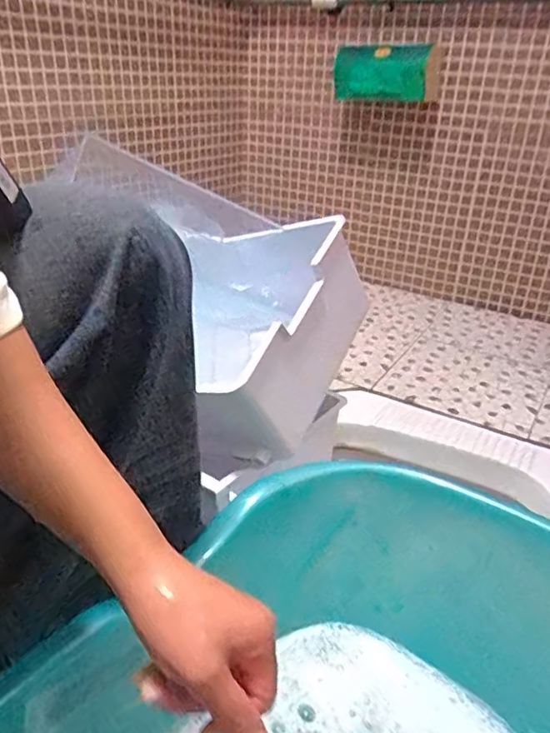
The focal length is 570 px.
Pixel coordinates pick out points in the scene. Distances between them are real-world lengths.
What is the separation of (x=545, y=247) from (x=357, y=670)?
3.718ft

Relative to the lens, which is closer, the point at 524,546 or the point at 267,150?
the point at 524,546

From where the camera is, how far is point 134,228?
363mm

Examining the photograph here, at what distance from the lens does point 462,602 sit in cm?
53.2

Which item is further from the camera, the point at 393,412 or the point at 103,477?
the point at 393,412

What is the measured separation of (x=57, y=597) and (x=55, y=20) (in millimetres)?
1104

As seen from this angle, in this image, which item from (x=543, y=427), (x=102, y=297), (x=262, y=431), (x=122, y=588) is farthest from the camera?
(x=543, y=427)

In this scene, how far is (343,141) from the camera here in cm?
148.6

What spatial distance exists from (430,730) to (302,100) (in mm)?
1459

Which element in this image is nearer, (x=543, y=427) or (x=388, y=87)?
(x=543, y=427)

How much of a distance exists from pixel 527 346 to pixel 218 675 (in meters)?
1.233

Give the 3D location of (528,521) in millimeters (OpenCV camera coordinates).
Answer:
(221, 135, 494)

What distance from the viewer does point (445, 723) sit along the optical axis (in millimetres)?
495

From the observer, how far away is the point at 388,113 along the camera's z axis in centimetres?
139.2

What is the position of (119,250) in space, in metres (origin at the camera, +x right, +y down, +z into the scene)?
(-0.097, -0.072, 0.353)

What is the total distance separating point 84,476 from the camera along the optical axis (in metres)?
0.308

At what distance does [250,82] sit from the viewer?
63.34 inches

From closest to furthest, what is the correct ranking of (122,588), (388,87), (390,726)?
(122,588) < (390,726) < (388,87)

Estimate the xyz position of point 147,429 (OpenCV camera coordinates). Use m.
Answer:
(-0.096, 0.047, 0.425)

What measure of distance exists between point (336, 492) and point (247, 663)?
28.2cm

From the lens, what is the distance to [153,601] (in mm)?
290

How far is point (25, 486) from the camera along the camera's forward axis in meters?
0.306

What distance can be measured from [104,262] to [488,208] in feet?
1.249
